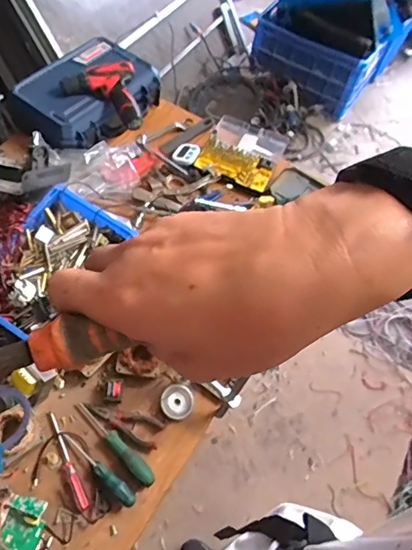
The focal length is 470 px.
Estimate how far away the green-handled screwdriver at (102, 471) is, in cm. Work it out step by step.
Edges: (63, 433), (134, 504)
Actual size across the line of sight ≈ 17.0 cm
Apparent size = √((134 − 63)² + (504 − 433)²) = 100 px
Depth = focal length × actual size / apparent size = 470 × 17.0 / 100 = 79.9 cm
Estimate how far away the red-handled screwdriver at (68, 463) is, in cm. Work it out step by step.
Edges: (48, 413), (85, 511)
Actual size across the line of sight ≈ 18.1 cm
Apparent size = √((85 − 48)² + (511 − 413)²) = 105 px
Depth = focal length × actual size / apparent size = 470 × 18.1 / 105 = 81.0 cm
